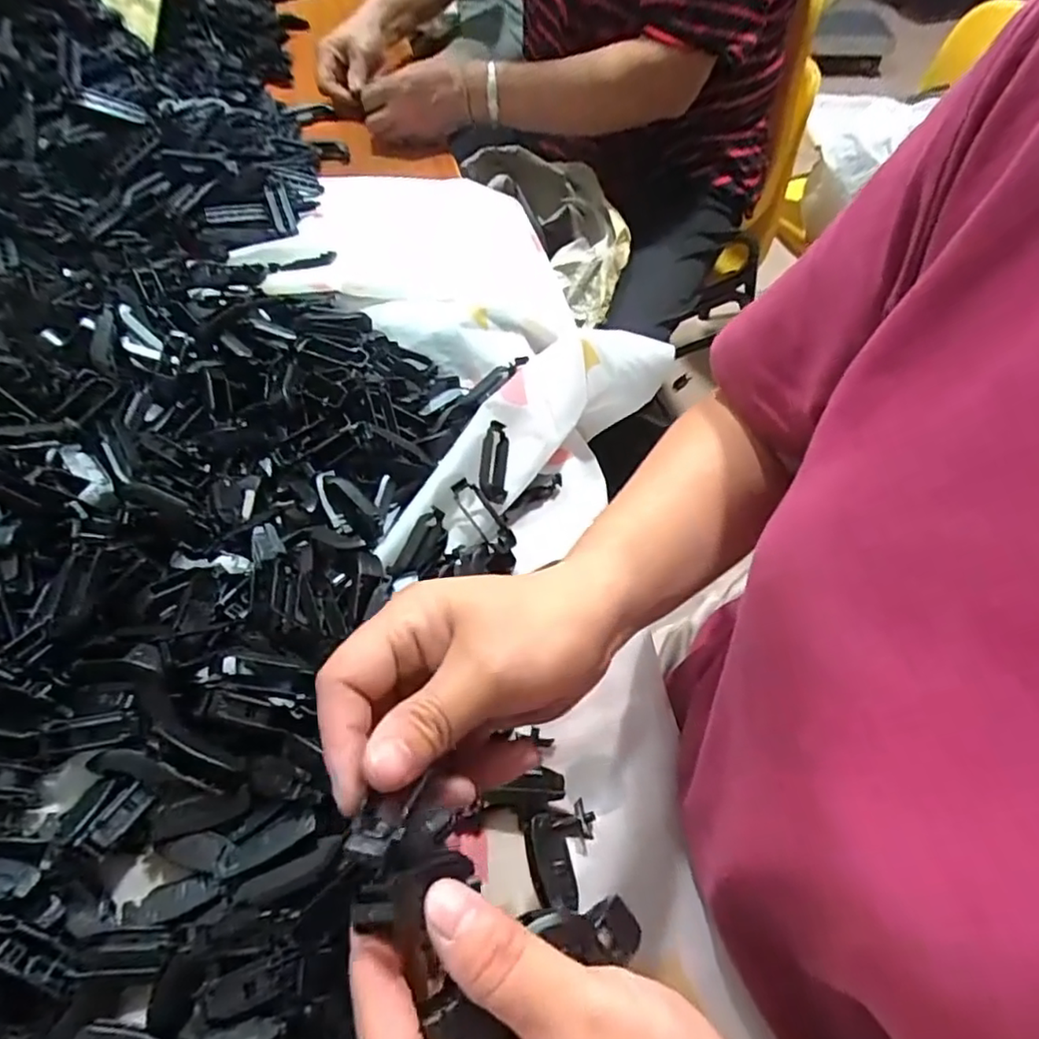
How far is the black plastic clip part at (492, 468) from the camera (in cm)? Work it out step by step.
Edge pixels: (496, 421), (491, 502)
Real size ≈ 5.6 cm
Apparent size = √((496 - 491)² + (502 - 421)²) = 81 px
Focal length ≈ 630 px
Distance from the camera = focal length × real size / apparent size = 630 × 5.6 / 81 = 43.6 cm
